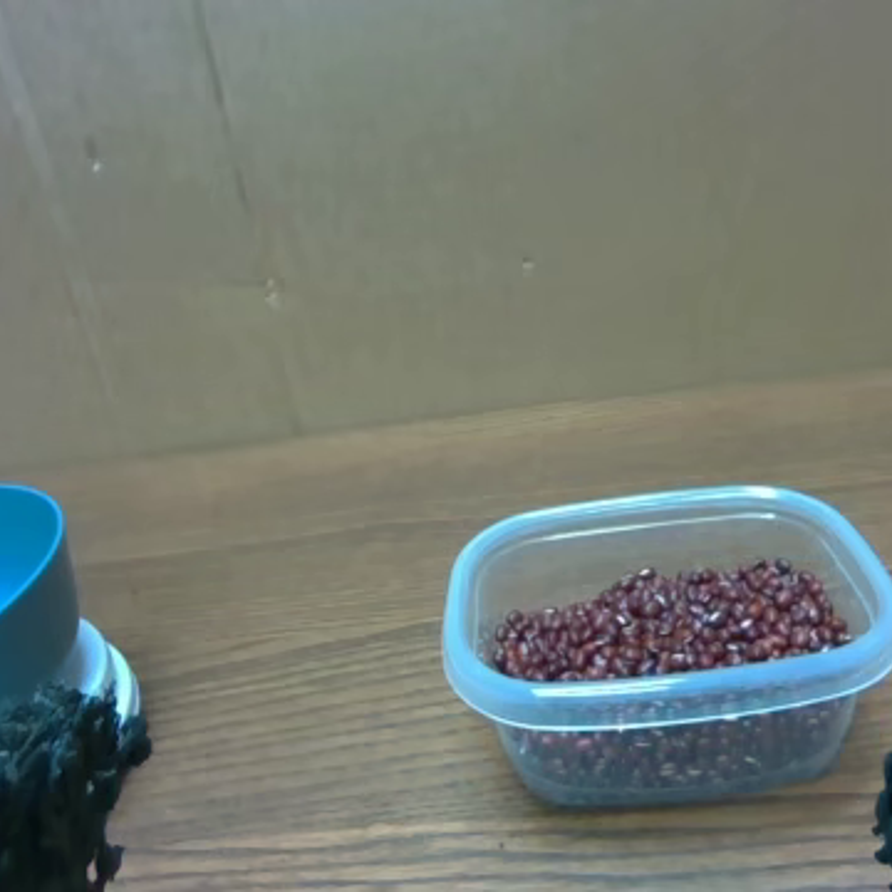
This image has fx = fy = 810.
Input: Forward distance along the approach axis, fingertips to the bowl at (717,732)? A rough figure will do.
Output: 5 in.
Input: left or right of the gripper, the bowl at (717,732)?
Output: Right.
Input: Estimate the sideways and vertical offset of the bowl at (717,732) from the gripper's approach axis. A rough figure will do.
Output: 3 in right; 5 in down.
